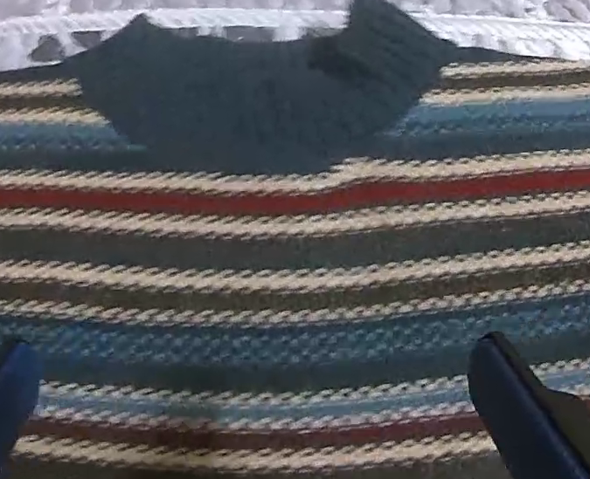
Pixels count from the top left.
Q1. Find the dark teal collar and give the pixel.
A1. column 254, row 106

Q2. How far does point column 239, row 71 lie from the point of view of this shot in centimeters?
A2. About 25.4 centimeters.

Q3. Give a pixel on a striped knit sweater, and its distance along the optical axis in centimeters.
A3. column 254, row 290, 20.7 centimeters

Q4. Give me the direct distance from point column 156, row 58 to point column 171, row 441. (in centimeters)
A4. They're about 18.5 centimeters apart.

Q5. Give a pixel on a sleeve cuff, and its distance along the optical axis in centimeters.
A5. I can't see the sleeve cuff here.

